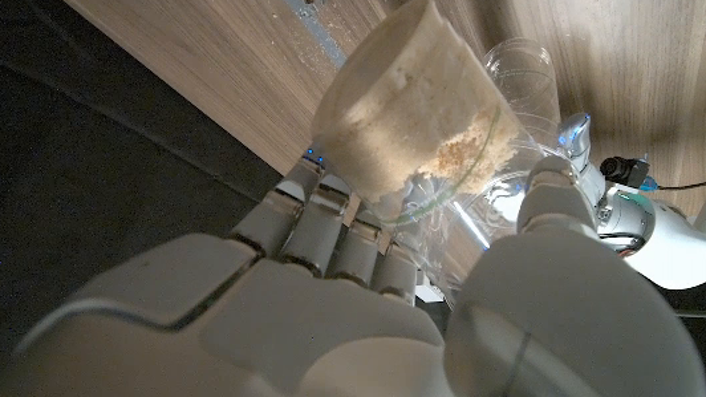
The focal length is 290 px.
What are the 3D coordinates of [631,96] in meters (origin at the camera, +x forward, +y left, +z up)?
(0.340, -0.351, 0.119)

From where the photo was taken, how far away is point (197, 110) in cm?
53.2

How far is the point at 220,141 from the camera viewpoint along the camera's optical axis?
55.1cm

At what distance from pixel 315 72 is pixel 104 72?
11.47 inches

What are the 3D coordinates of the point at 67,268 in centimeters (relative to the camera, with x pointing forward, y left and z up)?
(37.6, 32.7, -7.6)

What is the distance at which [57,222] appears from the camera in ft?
1.249

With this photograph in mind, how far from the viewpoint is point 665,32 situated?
28.3 centimetres

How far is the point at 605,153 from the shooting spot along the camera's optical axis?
0.413 meters

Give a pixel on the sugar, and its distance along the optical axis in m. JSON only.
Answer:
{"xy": [405, 108], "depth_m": 0.100}

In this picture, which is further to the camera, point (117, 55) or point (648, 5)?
point (117, 55)

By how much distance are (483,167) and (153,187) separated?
48.2cm

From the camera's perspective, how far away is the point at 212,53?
43.4cm

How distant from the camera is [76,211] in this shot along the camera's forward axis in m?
0.394

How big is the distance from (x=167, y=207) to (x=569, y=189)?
506 mm

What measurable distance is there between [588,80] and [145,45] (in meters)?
0.586

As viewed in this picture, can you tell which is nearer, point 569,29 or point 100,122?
point 569,29

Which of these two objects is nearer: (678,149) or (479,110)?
(479,110)

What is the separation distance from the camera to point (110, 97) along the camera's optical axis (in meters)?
0.450
